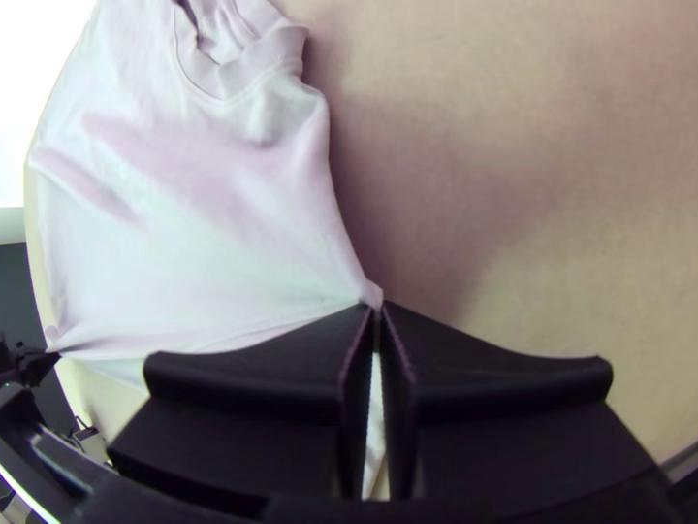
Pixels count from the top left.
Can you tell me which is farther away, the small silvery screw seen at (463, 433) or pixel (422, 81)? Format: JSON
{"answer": null}
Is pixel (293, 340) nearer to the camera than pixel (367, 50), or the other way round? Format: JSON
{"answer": "pixel (293, 340)"}
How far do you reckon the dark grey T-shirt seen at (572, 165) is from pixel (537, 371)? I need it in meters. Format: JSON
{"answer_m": null}
